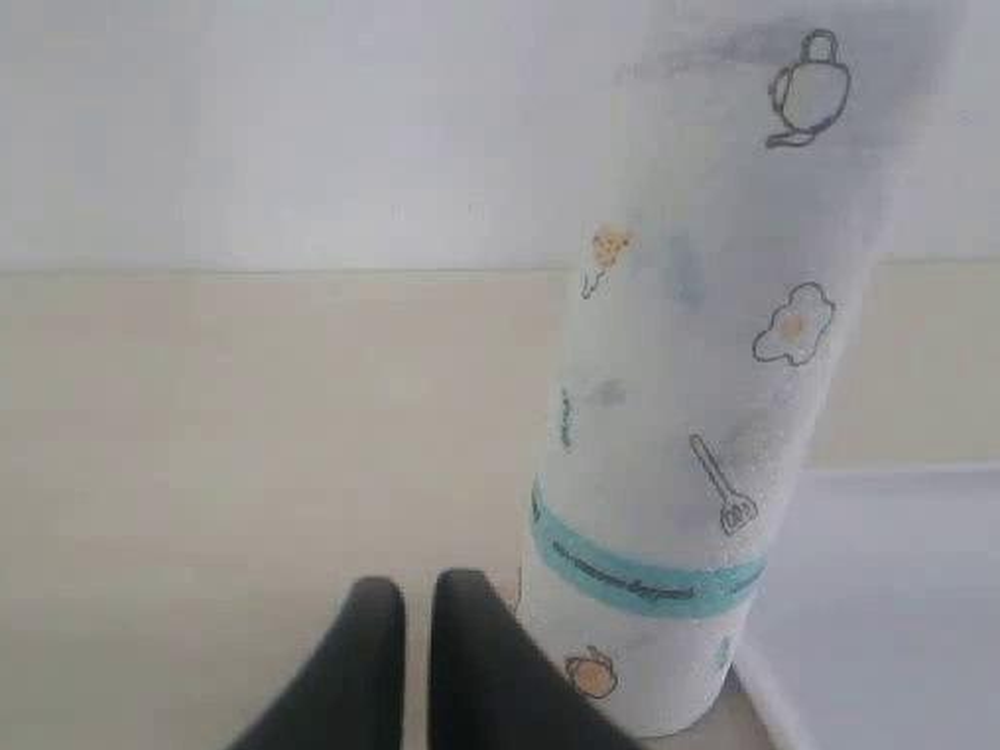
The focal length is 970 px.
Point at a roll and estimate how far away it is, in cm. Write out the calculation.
Pixel: (687, 414)
Edges: (577, 292), (830, 379)
Apparent span = sqrt((830 - 577)**2 + (379 - 292)**2) = 268 px
Physical span ~ 7.4 cm
Distance = focal length * physical span / apparent span = 970 * 7.4 / 268 = 26.8 cm
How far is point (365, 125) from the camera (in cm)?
62.6
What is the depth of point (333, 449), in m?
0.494
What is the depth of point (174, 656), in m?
0.370
